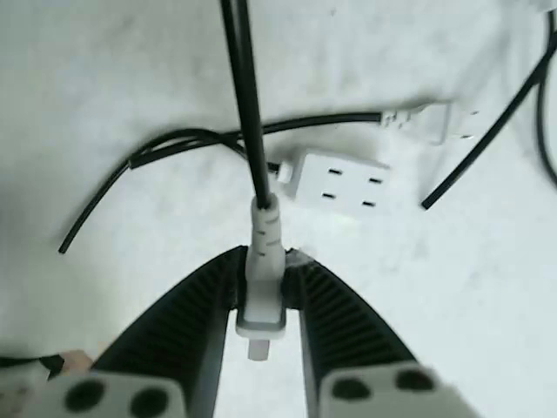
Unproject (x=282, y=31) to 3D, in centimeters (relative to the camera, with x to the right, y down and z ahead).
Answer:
(0.4, -8.1, 18.6)

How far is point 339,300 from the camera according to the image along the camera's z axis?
10.7 centimetres

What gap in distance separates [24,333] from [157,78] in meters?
0.139

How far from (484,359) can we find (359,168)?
172mm

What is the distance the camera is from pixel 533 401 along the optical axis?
287 millimetres

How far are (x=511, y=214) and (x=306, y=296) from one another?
0.629ft

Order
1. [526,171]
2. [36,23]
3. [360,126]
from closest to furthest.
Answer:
[36,23] → [360,126] → [526,171]

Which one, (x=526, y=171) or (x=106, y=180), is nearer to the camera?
(x=106, y=180)

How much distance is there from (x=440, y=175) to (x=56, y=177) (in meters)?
0.198

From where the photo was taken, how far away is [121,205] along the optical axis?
0.189 metres

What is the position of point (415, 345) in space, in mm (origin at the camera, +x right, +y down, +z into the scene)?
(89, 89, 248)

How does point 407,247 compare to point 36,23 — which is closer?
point 36,23

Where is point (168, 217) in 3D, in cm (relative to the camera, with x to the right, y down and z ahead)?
(-5.2, 0.7, 19.5)

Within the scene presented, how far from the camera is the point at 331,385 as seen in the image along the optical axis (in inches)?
2.95

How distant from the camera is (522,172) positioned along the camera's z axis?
238 millimetres

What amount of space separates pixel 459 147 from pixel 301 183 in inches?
3.96

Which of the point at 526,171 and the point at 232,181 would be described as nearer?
the point at 232,181

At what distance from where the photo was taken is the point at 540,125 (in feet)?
0.731

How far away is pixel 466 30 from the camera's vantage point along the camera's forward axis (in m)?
0.207

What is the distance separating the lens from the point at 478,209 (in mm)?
236

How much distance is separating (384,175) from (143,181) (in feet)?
0.385

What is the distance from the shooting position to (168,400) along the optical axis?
71 millimetres

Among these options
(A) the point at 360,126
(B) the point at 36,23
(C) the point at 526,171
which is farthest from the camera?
(C) the point at 526,171
